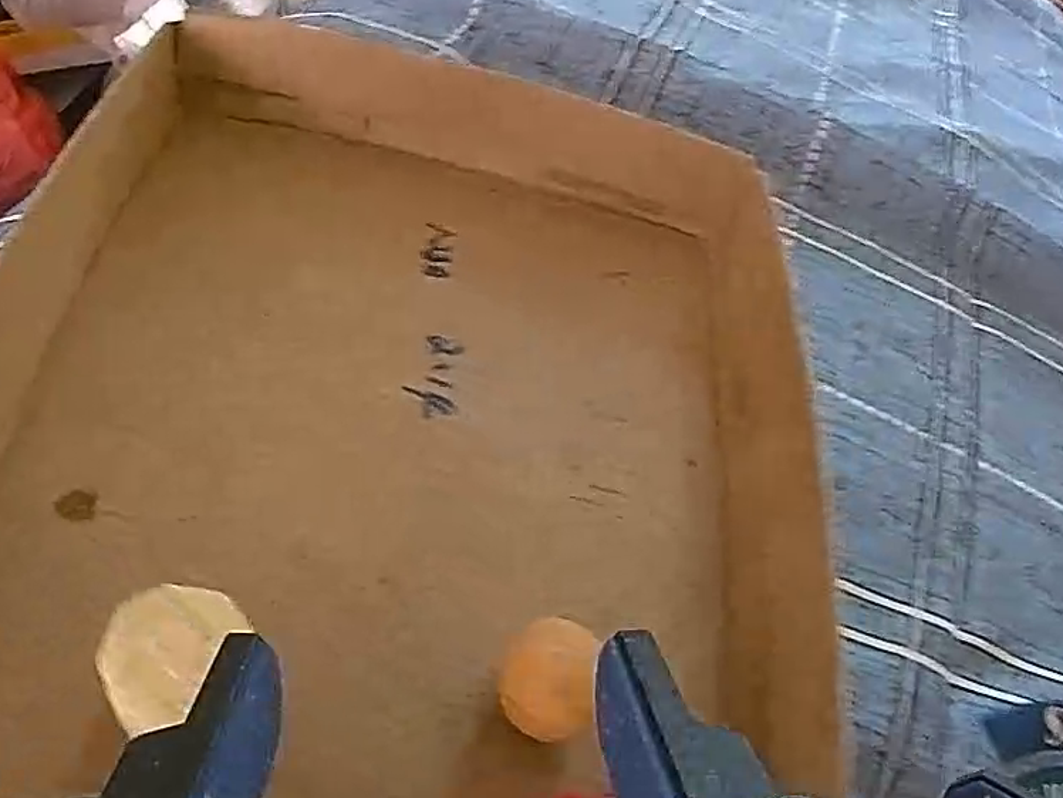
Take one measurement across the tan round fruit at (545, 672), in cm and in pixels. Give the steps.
Physical size ≈ 2.7 cm
Edge pixels: (538, 741), (552, 617)
Apparent size = √((552 − 538)² + (741 − 617)²) = 125 px
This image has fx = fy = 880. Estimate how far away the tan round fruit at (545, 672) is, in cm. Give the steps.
Depth = focal length × physical size ÷ apparent size = 880 × 2.7 ÷ 125 = 19.0 cm
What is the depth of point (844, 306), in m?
0.292
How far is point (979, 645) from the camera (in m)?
0.222
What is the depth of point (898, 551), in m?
0.237
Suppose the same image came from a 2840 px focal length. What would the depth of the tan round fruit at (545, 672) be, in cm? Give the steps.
Depth = focal length × physical size ÷ apparent size = 2840 × 2.7 ÷ 125 = 61.3 cm
